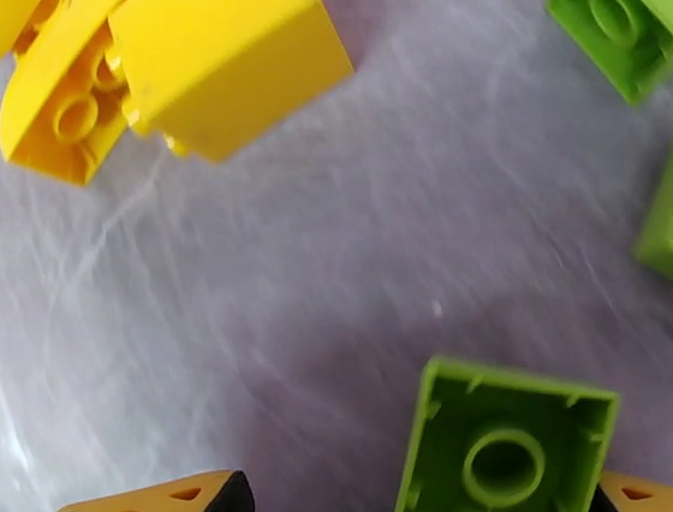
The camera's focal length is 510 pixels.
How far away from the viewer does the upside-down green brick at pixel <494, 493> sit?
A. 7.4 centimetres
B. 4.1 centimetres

A.

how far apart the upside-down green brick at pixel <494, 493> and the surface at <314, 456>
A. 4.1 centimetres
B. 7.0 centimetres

A.

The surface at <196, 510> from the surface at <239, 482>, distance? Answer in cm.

1.6 centimetres

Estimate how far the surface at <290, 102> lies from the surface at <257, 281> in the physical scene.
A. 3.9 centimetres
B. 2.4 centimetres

A.

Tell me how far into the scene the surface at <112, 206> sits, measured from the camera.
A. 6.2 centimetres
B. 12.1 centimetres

B.

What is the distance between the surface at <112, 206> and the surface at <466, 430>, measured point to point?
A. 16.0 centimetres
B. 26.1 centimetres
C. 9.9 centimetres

C.

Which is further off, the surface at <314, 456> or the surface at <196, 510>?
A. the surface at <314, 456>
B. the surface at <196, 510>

A.

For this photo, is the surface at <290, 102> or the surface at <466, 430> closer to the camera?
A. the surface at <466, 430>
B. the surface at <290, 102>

A.

